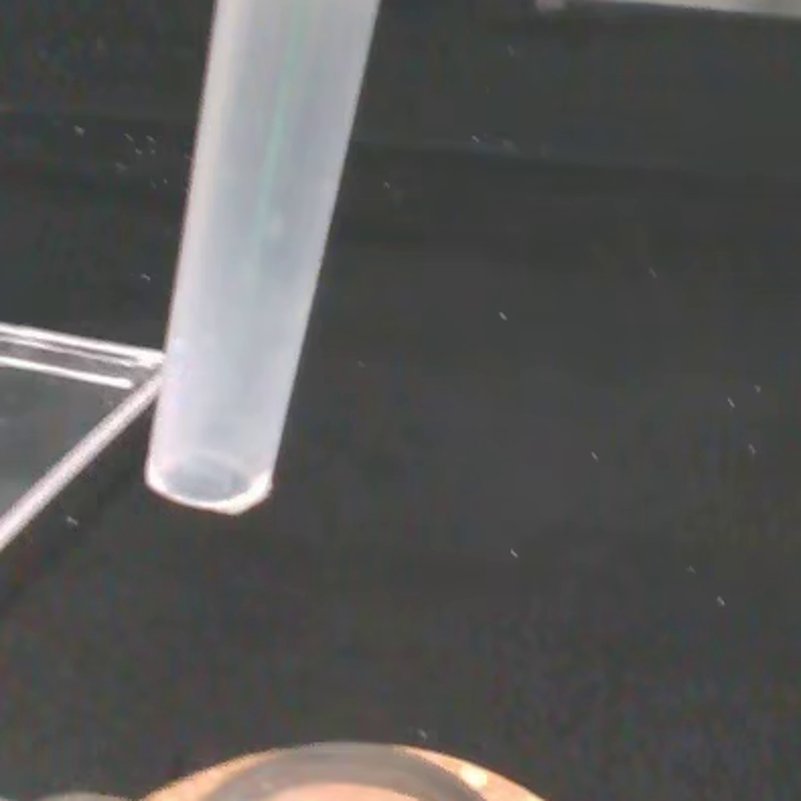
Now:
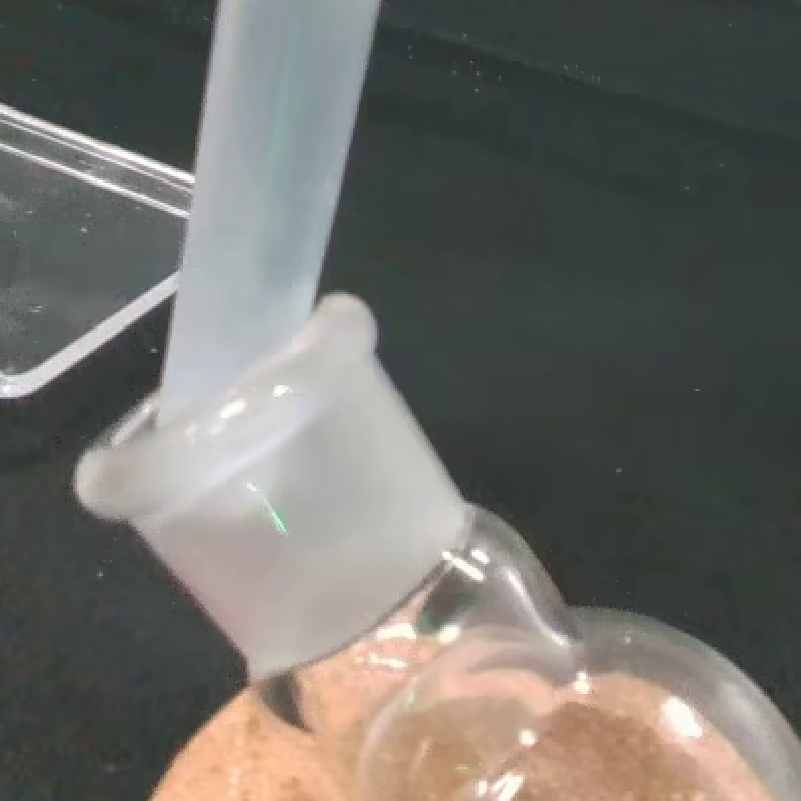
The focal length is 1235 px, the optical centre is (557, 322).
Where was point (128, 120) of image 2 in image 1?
[49, 290]
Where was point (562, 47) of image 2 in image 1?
[480, 119]
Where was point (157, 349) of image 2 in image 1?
[77, 521]
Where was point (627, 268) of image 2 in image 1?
[542, 341]
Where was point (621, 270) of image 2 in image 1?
[535, 344]
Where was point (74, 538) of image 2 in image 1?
[0, 727]
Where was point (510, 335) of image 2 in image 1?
[423, 435]
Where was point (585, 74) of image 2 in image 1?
[502, 143]
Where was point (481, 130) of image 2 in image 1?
[397, 226]
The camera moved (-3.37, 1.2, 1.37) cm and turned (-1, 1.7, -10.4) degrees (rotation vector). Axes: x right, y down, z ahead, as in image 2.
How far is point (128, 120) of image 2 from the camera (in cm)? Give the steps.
Match in image 1: (49, 290)
Lens distortion: small
With the camera's turn undone = (49, 290) rotated by (1, -1.7, 10.4) degrees = (22, 172)
Parallax in x = 22 - 128 = -106 px
Pixels from centre = 22 - 557 = -535 px
Depth = (focal length * move right - pixels from centre * move ahead) / parallax = (1235 * (-3.37) - (-535) * 1.37) / (-106) = (-4161.95 - (-732.95)) / (-106) = -3429 / (-106) = 32.3 cm
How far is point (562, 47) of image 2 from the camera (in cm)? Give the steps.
Match in image 1: (480, 119)
Lens distortion: small
With the camera's turn undone = (480, 119) rotated by (1, -1.7, 10.4) degrees = (483, 83)
Parallax in x = 483 - 562 = -79 px
Pixels from centre = 483 - 557 = -74 px
Depth = (focal length * move right - pixels from centre * move ahead) / parallax = (1235 * (-3.37) - (-74) * 1.37) / (-79) = (-4161.95 - (-101.38)) / (-79) = -4060.57 / (-79) = 51.4 cm
